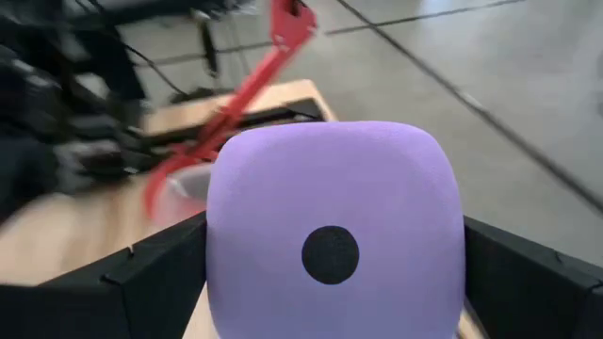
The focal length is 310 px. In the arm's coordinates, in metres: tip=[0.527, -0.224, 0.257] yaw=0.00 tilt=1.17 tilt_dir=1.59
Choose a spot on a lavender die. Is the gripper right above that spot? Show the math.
Lavender die: pixel (329, 226)
Spot straight below the gripper: (332, 222)
Offset right in the image ≈ -0.002 m
Offset up in the image ≈ -0.013 m
Image right, in the arm's axes = (cos(yaw), sin(yaw)) = (cos(0.00), sin(0.00)) = (1.000, 0.000)
Image up, in the arm's axes = (-sin(yaw), cos(yaw)) = (0.000, 1.000)
Move = offset right * image right + offset up * image up = -0.002 * (1.000, 0.000) + (-0.013) * (0.000, 1.000) = (-0.002, -0.013) m
Target = tip + move = (0.527, -0.224) + (-0.002, -0.013) = (0.525, -0.237) m
Distance to move = sqrt((-0.002)^2 + (-0.013)^2) = 0.013 m
Lined up (within 0.02 m)? 0.013 < 0.02, so yes
